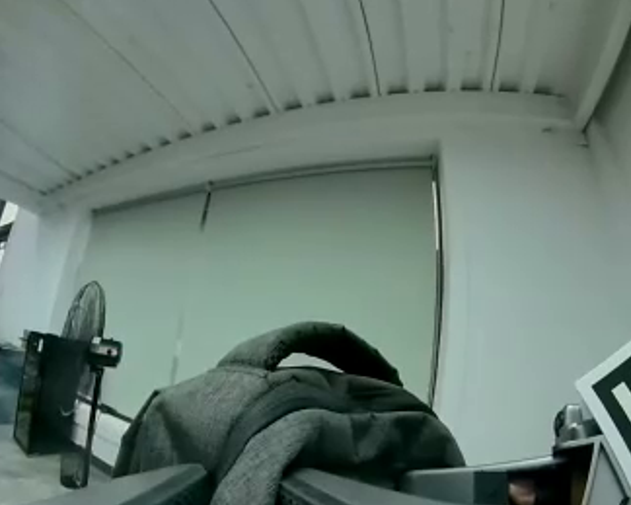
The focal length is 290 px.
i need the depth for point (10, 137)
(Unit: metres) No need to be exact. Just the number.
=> 2.2
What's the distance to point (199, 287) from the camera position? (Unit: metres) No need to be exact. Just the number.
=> 2.4
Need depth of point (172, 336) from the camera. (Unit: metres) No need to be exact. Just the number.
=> 2.3
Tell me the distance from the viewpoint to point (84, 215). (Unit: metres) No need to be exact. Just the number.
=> 3.2
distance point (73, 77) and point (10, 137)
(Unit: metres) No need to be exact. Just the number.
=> 1.4
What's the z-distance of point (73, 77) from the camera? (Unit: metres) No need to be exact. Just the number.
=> 1.9
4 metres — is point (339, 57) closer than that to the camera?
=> yes
